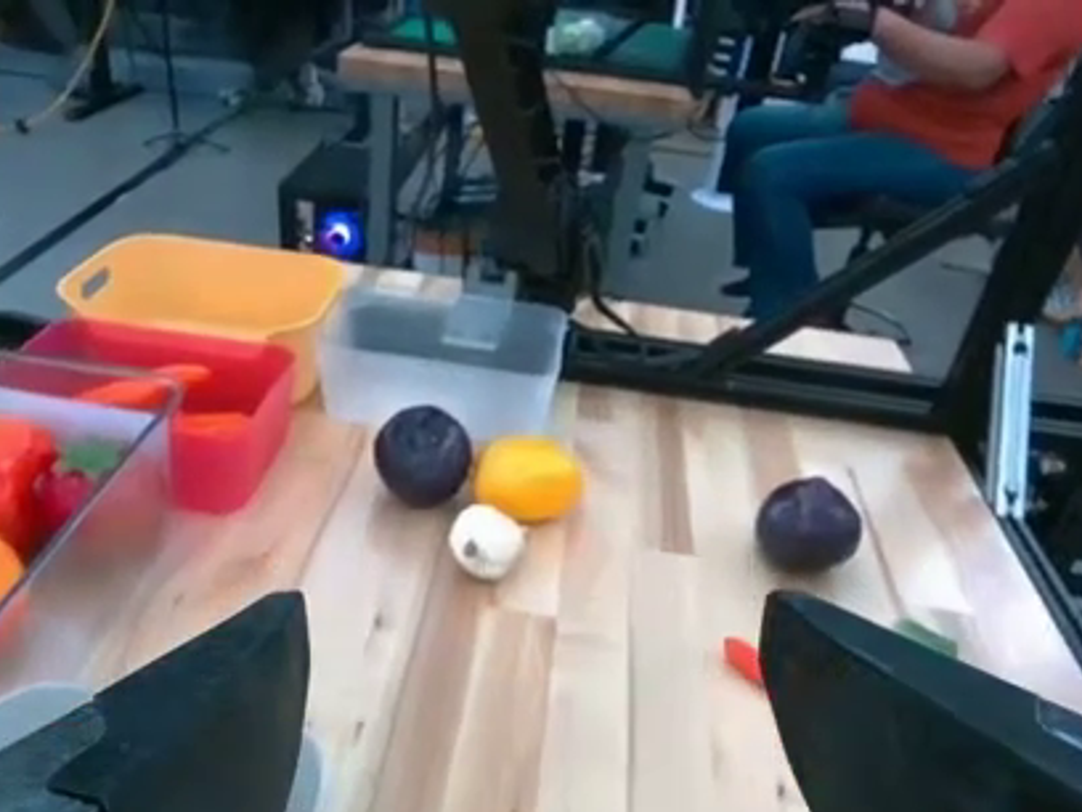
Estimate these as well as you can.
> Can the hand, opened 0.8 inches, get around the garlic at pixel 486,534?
no
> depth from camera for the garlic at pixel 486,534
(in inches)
Roughly 20.6 inches.
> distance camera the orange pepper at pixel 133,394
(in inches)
I'd say 20.5 inches.
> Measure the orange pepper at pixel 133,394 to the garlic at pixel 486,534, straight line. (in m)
I get 0.230 metres.
